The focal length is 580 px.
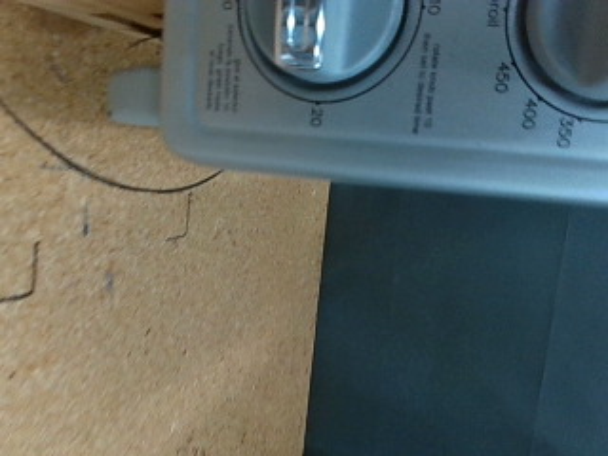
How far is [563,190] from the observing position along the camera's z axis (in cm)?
12.8

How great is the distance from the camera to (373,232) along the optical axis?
0.501m

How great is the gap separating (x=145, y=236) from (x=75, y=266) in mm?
45

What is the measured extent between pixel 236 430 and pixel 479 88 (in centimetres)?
33.2

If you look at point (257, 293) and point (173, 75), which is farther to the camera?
point (257, 293)

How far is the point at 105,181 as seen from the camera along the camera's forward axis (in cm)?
24.3

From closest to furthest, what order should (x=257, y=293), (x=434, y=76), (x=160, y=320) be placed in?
(x=434, y=76) → (x=160, y=320) → (x=257, y=293)

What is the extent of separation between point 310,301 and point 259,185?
0.160 m

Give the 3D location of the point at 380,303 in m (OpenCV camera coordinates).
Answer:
(0.059, 0.067, 0.505)

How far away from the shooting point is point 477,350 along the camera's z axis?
0.479 metres

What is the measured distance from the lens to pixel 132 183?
258 millimetres

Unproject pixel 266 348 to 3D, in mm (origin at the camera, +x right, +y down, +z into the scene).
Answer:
(-34, 91, 431)

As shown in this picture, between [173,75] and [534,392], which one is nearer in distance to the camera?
[173,75]

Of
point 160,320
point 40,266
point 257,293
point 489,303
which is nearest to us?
point 40,266

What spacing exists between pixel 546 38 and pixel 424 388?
0.421 m

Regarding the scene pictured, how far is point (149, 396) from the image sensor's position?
294 mm

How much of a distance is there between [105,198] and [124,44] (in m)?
0.064

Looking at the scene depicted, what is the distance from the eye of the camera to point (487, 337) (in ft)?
1.560

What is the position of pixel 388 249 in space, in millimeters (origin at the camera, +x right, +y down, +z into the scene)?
(65, 21, 497)

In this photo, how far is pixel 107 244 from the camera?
0.248 m

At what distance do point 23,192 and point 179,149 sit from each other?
0.086 meters

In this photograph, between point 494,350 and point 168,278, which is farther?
point 494,350

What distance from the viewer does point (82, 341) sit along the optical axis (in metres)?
0.243
